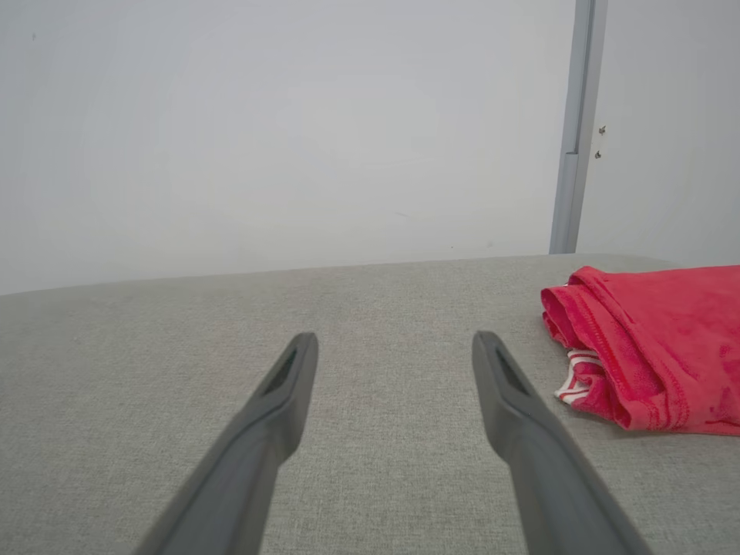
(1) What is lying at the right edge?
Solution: a folded red cloth
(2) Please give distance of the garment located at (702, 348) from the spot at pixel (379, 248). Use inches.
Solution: 19.2 inches.
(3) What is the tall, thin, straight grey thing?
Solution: a metal post or frame
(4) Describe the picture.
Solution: Two grey gripper fingers reach over a grey fabric-like surface with a folded red cloth on the right, in front of white walls and a grey vertical post.
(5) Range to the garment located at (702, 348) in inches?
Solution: 9.1 inches.
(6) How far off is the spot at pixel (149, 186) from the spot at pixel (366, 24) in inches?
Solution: 16.9 inches.
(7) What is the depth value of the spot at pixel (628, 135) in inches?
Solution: 24.5 inches.
